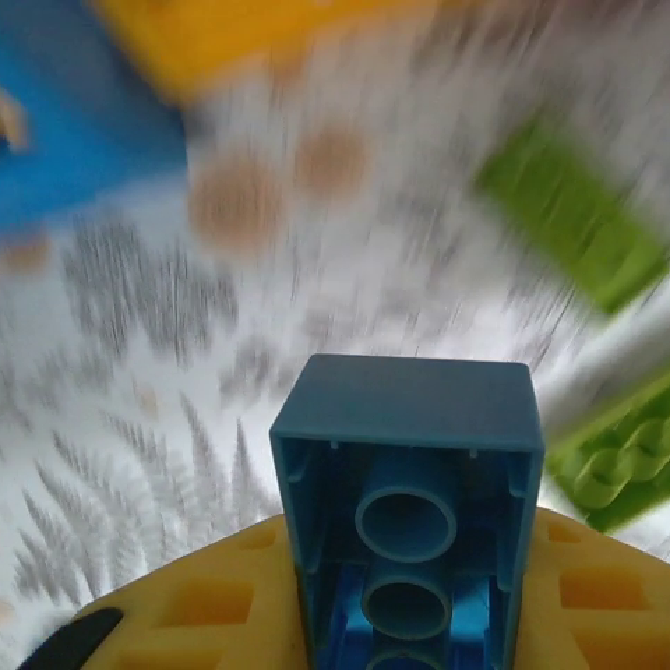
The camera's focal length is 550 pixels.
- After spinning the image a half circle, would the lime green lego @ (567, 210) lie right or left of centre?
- left
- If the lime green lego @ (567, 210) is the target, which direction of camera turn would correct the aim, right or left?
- right
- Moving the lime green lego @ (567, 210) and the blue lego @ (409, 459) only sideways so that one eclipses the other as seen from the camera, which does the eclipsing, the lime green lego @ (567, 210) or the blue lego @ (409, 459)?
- the blue lego
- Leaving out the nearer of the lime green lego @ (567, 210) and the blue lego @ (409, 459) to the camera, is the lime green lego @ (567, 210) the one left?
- yes
